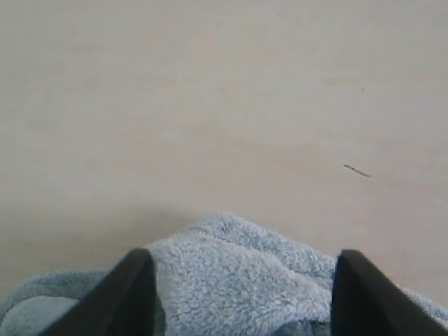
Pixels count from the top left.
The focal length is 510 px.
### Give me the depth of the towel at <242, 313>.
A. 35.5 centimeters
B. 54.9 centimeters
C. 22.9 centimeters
C. 22.9 centimeters

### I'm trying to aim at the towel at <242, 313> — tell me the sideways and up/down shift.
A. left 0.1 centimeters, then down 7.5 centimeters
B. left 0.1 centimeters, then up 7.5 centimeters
A. left 0.1 centimeters, then down 7.5 centimeters

